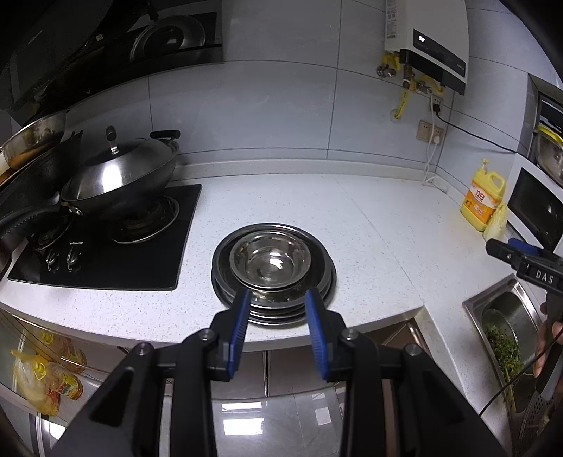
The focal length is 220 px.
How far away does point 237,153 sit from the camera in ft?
2.144

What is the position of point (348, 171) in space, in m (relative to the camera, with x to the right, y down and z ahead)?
(0.251, -0.237, 0.732)

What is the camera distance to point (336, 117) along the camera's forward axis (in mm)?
616

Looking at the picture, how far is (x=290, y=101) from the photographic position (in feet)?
1.865

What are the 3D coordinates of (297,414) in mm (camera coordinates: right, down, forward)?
(86, 810, 735)

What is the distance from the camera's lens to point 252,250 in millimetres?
368

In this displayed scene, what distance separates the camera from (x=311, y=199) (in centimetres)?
57.6

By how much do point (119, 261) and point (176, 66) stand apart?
53.8 centimetres

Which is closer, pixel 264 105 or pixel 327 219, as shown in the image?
pixel 327 219

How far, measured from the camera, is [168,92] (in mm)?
479

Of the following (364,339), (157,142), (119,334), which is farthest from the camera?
(157,142)

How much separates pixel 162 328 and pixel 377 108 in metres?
0.853

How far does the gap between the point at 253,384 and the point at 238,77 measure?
35.94 inches

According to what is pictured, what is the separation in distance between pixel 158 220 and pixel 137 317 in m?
0.252

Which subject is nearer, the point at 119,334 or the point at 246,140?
the point at 119,334

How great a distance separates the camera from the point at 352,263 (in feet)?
1.299

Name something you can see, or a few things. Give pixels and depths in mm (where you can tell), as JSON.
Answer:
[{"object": "counter", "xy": [369, 225], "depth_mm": 498}, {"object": "yellow detergent jug", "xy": [482, 200]}, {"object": "dark hood", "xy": [88, 53]}, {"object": "steel bowl", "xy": [271, 262], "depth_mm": 373}, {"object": "lidded wok", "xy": [120, 179], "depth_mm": 306}, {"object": "black glass stove", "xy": [106, 253]}]

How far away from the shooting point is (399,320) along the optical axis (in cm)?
32.7
